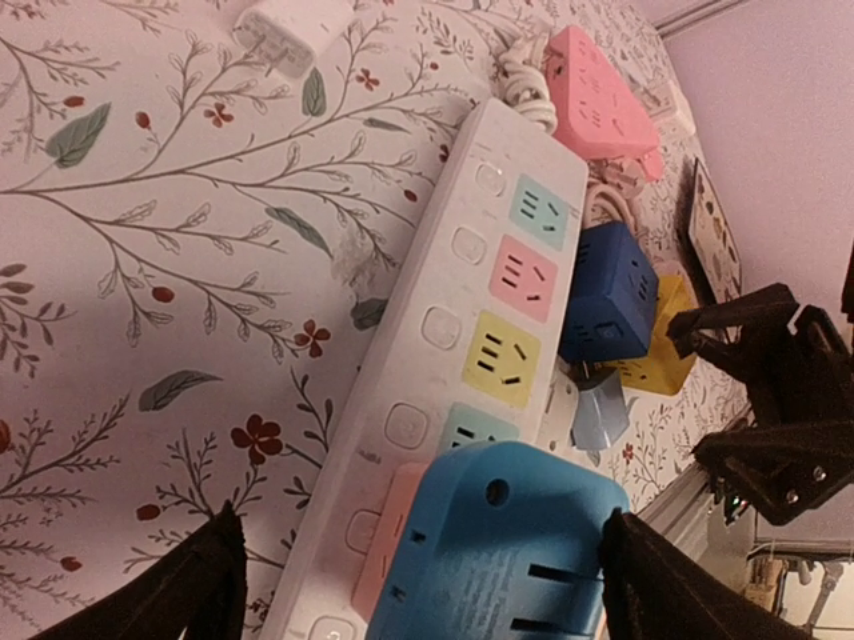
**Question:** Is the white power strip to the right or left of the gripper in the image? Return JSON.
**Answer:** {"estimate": "right"}

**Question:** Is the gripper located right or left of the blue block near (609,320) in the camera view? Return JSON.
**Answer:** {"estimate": "left"}

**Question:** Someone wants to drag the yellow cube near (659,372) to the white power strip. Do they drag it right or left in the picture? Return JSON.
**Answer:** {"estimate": "left"}

